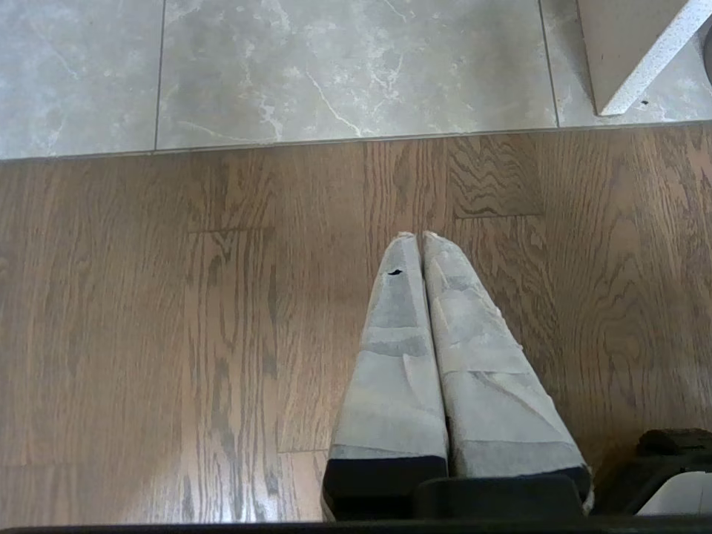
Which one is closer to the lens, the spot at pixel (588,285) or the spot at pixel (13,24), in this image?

spot at pixel (588,285)

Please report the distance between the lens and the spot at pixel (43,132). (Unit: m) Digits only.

0.758

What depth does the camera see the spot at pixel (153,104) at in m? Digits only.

0.761

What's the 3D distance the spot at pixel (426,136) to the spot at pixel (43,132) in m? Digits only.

0.585

